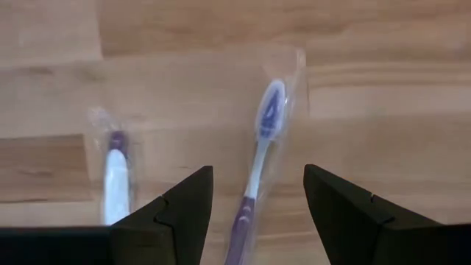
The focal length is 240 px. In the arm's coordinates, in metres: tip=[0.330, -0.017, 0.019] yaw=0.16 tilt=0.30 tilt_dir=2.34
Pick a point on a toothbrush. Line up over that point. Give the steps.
Toothbrush: pixel (116, 207)
Going straight down, the gripper lands at: (266, 159)
Offset right in the picture ≈ -0.091 m
Offset up in the picture ≈ -0.032 m
Picture right, in the arm's axes = (cos(yaw), sin(yaw)) = (cos(0.16), sin(0.16)) = (0.987, 0.159)
Picture up, in the arm's axes = (-sin(yaw), cos(yaw)) = (-0.159, 0.987)
Move = offset right * picture right + offset up * picture up = -0.091 * (0.987, 0.159) + (-0.032) * (-0.159, 0.987) = (-0.085, -0.046) m
New position = tip + move = (0.330, -0.017) + (-0.085, -0.046) = (0.245, -0.063) m
Distance to move = sqrt((-0.085)^2 + (-0.046)^2) = 0.097 m
Lined up already (within 0.02 m)? 0.097 >= 0.02, so no
